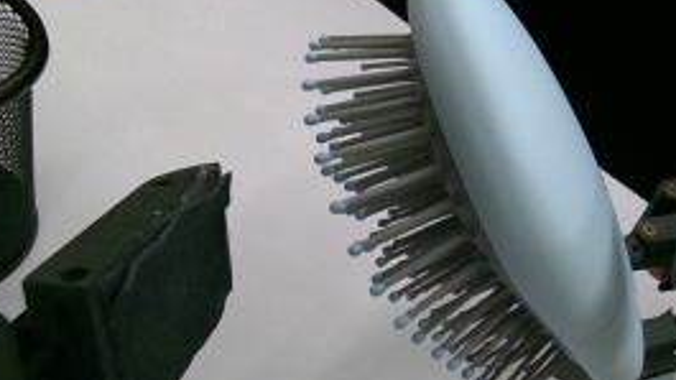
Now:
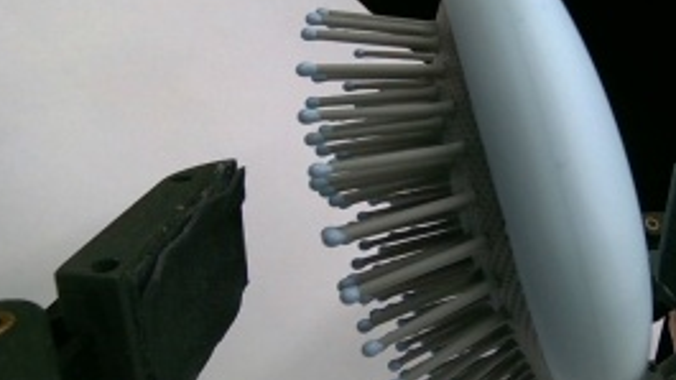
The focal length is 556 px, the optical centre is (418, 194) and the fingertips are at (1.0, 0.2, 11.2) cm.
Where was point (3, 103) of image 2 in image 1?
[89, 130]
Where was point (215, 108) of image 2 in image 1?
[268, 121]
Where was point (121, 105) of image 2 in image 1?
[186, 125]
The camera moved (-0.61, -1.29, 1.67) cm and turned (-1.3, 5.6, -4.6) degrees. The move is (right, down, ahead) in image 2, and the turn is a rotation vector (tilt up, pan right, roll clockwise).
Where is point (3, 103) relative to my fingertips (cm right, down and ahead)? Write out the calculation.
Same point in image 1: (89, 130)
Lens distortion: small
Without the rotation = (89, 130) rotated by (1.3, -5.6, 4.6) degrees = (17, 82)
Disparity in y = 82 - 103 = -21 px
Pixels from centre = 82 - 194 = -112 px
Depth = (focal length * move down - pixels from centre * move ahead) / disparity = (556 * (-1.29) - (-112) * 1.67) / (-21) = (-717.24 - (-187.04)) / (-21) = -530.2 / (-21) = 25.2 cm
Right of the camera ≈ -19.0 cm
Down from the camera ≈ -4.2 cm
Offset = (right, down, depth) - fingertips = (-19.0, -4.2, 25.2) - (1.0, 0.2, 11.2) = (-20.0, -4.4, 14.0) cm
Between the fingers? no
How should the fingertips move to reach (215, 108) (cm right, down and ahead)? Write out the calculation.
Same point in image 1: (268, 121)
Lens distortion: small
Without the rotation = (268, 121) rotated by (1.3, -5.6, 4.6) degrees = (215, 91)
Disparity in y = 91 - 108 = -17 px
Pixels from centre = 91 - 194 = -103 px
Depth = (focal length * move down - pixels from centre * move ahead) / disparity = (556 * (-1.29) - (-103) * 1.67) / (-17) = (-717.24 - (-172.01)) / (-17) = -545.23 / (-17) = 32.1 cm
Right of the camera = (x - centre x) * depth / focal length = (215 - 418) * 32.1 / 556 = -11.7 cm
Down from the camera = (y - centre y) * depth / focal length = (108 - 194) * 32.1 / 556 = -5.0 cm
Offset = (right, down, depth) - fingertips = (-11.7, -5.0, 32.1) - (1.0, 0.2, 11.2) = (-12.7, -5.2, 20.9) cm
Between the fingers? no
